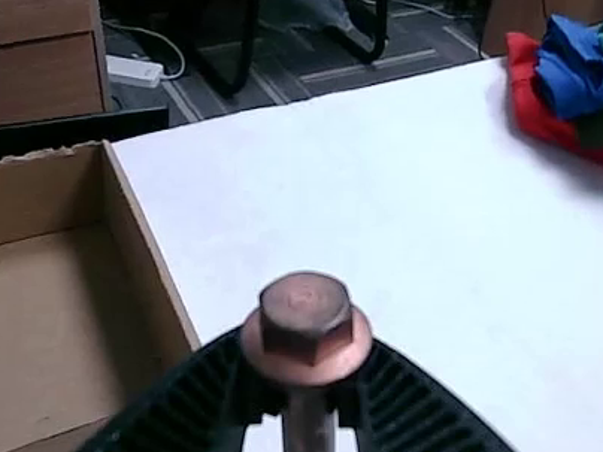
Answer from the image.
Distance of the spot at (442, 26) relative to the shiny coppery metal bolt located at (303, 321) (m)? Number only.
2.515
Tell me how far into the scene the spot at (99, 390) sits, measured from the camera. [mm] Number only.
297
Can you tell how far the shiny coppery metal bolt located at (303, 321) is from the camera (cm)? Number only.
10.8
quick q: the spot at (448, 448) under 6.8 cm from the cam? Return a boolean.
false
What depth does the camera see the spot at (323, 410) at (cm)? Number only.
11.5
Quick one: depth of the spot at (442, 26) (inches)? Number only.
96.5
